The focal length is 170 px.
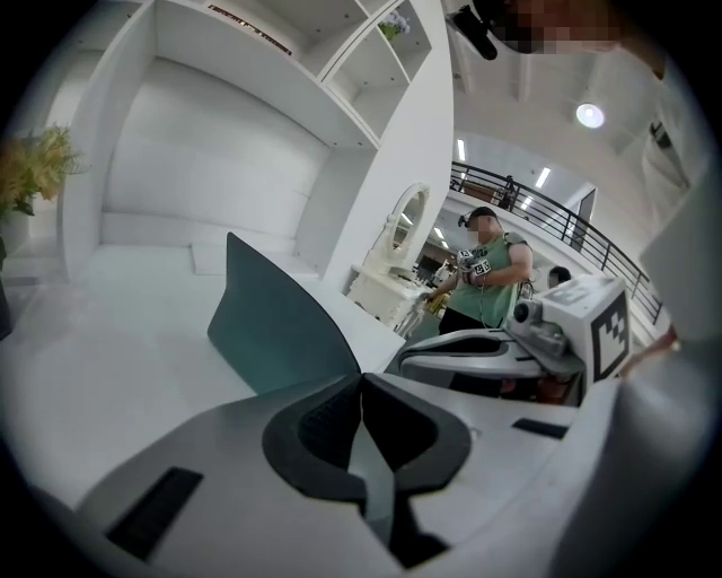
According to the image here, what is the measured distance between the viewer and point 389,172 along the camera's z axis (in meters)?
0.95

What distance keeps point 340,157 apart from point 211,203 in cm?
49.0

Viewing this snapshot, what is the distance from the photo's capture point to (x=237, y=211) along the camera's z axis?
0.47m

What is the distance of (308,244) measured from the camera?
26.37 inches

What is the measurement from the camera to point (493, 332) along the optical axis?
143mm

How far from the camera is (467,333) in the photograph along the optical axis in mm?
146

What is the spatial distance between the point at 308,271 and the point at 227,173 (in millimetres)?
432

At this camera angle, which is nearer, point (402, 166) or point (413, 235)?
point (402, 166)

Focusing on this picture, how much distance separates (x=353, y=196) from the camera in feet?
1.78

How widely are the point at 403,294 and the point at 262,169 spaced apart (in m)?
0.93

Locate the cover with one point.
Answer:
[283, 322]

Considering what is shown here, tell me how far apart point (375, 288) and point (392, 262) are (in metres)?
0.41

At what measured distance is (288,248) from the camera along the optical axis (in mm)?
697

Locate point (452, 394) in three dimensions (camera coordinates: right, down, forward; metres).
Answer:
(0.042, 0.048, 0.065)

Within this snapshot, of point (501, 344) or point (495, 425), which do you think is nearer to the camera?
point (495, 425)

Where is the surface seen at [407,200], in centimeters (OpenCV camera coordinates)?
(36.7, -69.8, 122.3)

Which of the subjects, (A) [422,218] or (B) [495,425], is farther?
(A) [422,218]

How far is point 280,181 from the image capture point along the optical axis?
1.748ft
